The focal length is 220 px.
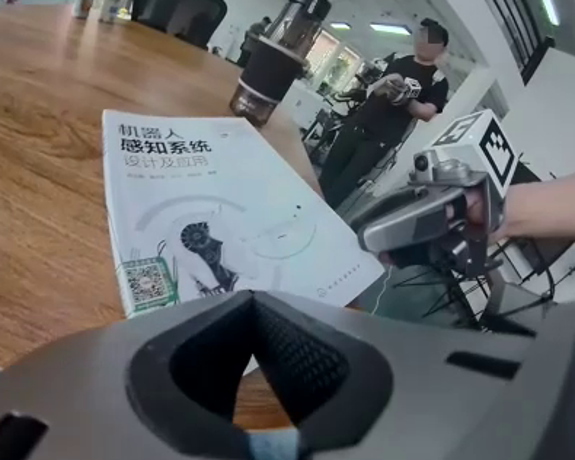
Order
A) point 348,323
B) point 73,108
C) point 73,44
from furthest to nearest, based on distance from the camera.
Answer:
point 73,44, point 73,108, point 348,323

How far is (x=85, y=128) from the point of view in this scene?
0.144 meters

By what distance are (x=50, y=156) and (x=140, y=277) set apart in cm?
13.4

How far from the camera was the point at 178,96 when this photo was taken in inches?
11.34

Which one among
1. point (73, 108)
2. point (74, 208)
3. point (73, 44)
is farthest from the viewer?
point (73, 44)

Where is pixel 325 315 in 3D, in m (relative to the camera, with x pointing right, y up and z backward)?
(0.015, -0.034, -0.088)

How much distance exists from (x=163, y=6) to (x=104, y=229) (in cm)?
129.9

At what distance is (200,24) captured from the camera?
791mm

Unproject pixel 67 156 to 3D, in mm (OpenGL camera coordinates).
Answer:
(-182, 53, -120)

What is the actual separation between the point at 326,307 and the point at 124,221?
134mm

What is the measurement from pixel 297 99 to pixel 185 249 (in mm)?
4248

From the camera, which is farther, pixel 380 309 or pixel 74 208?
pixel 380 309

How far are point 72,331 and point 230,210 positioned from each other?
14.6cm

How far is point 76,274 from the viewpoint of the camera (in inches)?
3.72

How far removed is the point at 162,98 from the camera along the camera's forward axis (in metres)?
0.256

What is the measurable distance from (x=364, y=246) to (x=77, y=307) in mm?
210

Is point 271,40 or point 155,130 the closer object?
point 155,130

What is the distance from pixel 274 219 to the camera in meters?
0.215

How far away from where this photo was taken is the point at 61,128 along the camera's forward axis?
4.95 inches

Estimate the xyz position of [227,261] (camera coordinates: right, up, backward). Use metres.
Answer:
(-0.043, -0.024, -0.160)

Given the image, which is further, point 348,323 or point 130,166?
point 130,166

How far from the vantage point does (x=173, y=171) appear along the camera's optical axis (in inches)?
7.04

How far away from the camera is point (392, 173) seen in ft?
9.789
